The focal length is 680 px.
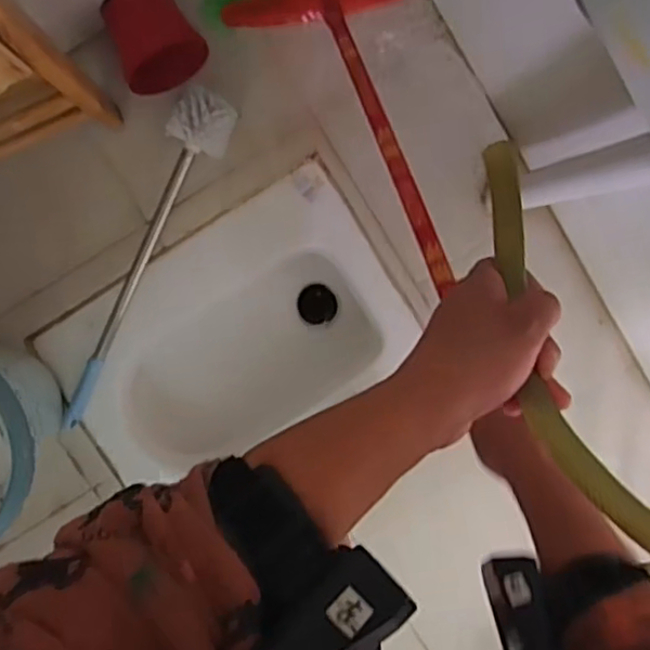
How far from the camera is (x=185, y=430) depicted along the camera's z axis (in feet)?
3.714

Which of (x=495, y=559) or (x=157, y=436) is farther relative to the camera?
(x=157, y=436)

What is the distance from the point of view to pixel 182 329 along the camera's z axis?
42.68 inches

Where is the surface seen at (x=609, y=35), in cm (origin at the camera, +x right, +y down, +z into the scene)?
(21.2, -21.6, 50.7)

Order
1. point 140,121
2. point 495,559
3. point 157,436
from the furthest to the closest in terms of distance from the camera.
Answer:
point 157,436 → point 140,121 → point 495,559

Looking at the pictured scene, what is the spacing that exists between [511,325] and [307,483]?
121 millimetres

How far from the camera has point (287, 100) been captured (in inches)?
38.46

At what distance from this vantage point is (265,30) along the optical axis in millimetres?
927

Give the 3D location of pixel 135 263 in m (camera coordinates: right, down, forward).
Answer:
(-0.277, -0.090, 0.997)

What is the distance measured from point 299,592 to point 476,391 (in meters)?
0.117

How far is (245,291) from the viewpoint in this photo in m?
1.099

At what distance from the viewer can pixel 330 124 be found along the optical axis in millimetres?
997

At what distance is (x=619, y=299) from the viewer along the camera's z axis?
3.355 feet

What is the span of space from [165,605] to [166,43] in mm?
819

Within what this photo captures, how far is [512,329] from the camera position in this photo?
320mm

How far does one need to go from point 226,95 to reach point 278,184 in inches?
5.75

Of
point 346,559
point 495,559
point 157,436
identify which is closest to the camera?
point 346,559

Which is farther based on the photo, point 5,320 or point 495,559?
point 5,320

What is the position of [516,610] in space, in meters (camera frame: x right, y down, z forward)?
(0.119, 0.178, 0.424)

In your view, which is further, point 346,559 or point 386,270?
point 386,270

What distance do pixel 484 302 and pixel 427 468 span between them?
85.2 centimetres

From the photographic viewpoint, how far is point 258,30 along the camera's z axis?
36.53 inches

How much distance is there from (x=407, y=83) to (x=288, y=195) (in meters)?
0.240
